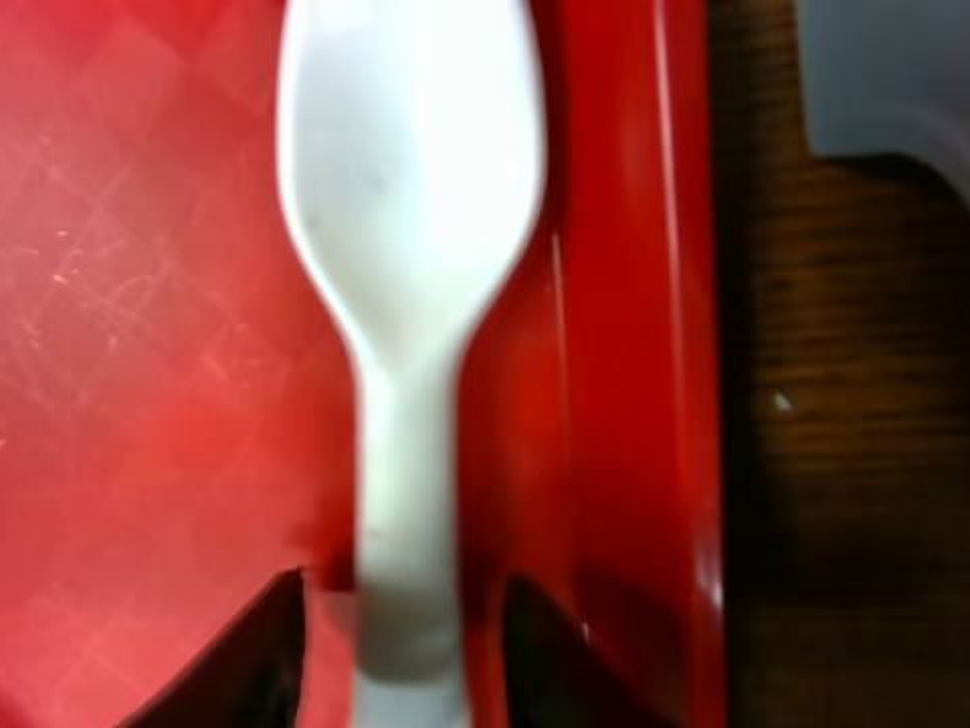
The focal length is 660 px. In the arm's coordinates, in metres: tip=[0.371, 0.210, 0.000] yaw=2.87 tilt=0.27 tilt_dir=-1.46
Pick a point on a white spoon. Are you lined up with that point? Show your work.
White spoon: at (413, 102)
Spot straight below the gripper: (402, 602)
Offset right in the image ~ 0.001 m
Offset up in the image ~ 0.068 m
Image right, in the arm's axes = (cos(yaw), sin(yaw)) = (cos(2.87), sin(2.87)) = (-0.963, 0.268)
Image up, in the arm's axes = (-sin(yaw), cos(yaw)) = (-0.268, -0.963)
Move = offset right * image right + offset up * image up = 0.001 * (-0.963, 0.268) + 0.068 * (-0.268, -0.963) = (-0.019, -0.065) m
New position = tip + move = (0.371, 0.210) + (-0.019, -0.065) = (0.352, 0.145) m
Distance to move = sqrt((-0.019)**2 + (-0.065)**2) = 0.068 m
Lined up (within 0.02 m)? 0.068 >= 0.02, so no
